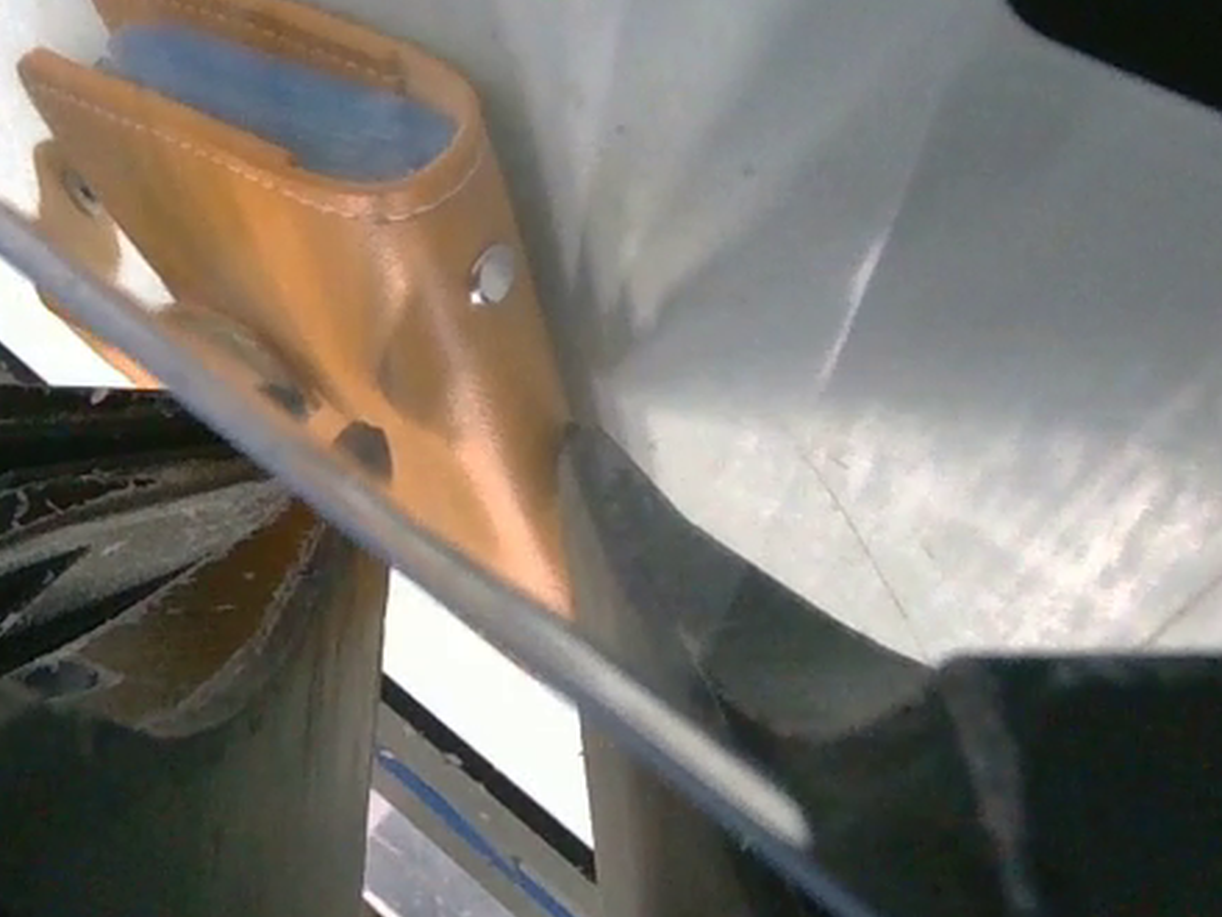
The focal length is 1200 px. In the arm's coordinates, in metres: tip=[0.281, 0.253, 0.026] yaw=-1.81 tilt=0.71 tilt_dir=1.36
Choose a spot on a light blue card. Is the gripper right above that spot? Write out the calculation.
Light blue card: pixel (279, 95)
Where the gripper would land: (539, 382)
Offset right in the image ≈ -0.041 m
Offset up in the image ≈ 0.027 m
Image right, in the arm's axes = (cos(yaw), sin(yaw)) = (cos(-1.81), sin(-1.81)) = (-0.237, -0.972)
Image up, in the arm's axes = (-sin(yaw), cos(yaw)) = (0.972, -0.237)
Move = offset right · image right + offset up · image up = -0.041 · (-0.237, -0.972) + 0.027 · (0.972, -0.237) = (0.036, 0.033) m
Target = tip + move = (0.281, 0.253) + (0.036, 0.033) = (0.317, 0.286) m
Distance to move = √(0.036² + 0.033²) = 0.049 m
Lined up (within 0.02 m)? 0.049 ≥ 0.02, so no
